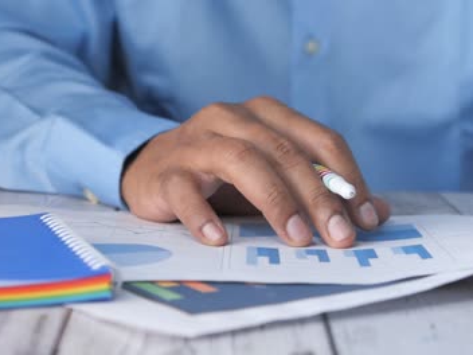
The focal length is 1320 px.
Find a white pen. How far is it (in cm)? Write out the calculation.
Pixel: (335, 182)
Edge pixels: (313, 164), (352, 196)
Size in pixels = sqrt((352 - 313)^2 + (196 - 164)^2) = 50 px
True size: about 3.1 cm
Distance = focal length * true size / size in pixels = 1320 * 3.1 / 50 = 81.8 cm
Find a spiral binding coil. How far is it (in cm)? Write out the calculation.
Pixel: (75, 242)
Edge pixels: (42, 215), (110, 268)
Size in pixels = sqrt((110 - 42)^2 + (268 - 215)^2) = 86 px
True size: about 4.8 cm
Distance = focal length * true size / size in pixels = 1320 * 4.8 / 86 = 73.7 cm
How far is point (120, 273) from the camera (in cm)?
71.5
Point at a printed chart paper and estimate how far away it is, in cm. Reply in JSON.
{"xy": [280, 258], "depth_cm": 76.0}
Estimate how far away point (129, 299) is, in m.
0.684
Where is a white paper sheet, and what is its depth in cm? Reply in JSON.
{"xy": [245, 295], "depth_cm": 69.1}
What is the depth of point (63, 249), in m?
0.730
